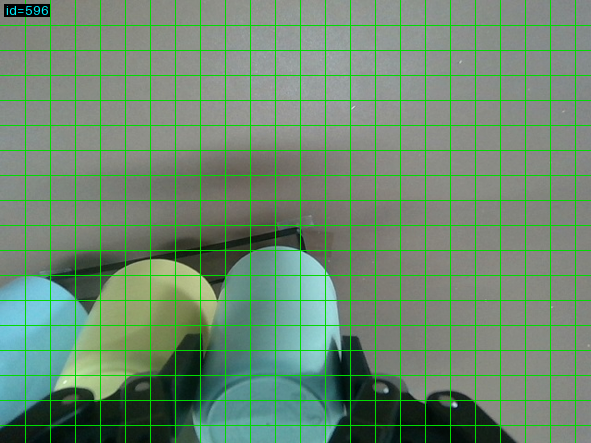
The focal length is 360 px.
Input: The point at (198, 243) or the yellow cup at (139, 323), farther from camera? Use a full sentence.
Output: Between the point at (198, 243) and the yellow cup at (139, 323), the more distant from the lens is the point at (198, 243).
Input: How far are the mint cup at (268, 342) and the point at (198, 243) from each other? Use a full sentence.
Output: The point at (198, 243) lies at a distance from the mint cup at (268, 342) of about 18.8 centimeters.
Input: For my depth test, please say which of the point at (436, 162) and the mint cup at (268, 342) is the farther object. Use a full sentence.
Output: For the point at (436, 162) versus the mint cup at (268, 342), the deeper object is the point at (436, 162).
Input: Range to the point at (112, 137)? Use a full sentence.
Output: The point at (112, 137) appears at a camera distance of 27.5 centimeters.
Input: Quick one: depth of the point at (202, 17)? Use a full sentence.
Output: The distance from the camera to the point at (202, 17) is 25.5 centimeters.
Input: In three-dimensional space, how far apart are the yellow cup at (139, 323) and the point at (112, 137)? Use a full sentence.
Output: The distance separating the yellow cup at (139, 323) and the point at (112, 137) is roughly 16.8 centimeters.
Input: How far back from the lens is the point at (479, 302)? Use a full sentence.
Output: The point at (479, 302) appears at a camera distance of 33.6 centimeters.
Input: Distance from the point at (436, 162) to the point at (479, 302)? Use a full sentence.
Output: The distance separating the point at (479, 302) and the point at (436, 162) is roughly 14.4 centimeters.
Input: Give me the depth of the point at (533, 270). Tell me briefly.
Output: The depth of the point at (533, 270) is 32.9 centimeters.
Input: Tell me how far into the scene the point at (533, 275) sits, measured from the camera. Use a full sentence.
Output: From the look of it, the point at (533, 275) is 33.1 centimeters from the camera.
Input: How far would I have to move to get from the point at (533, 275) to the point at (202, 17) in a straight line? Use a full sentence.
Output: The vector from the point at (533, 275) to the point at (202, 17) has a length of 35.7 centimeters.
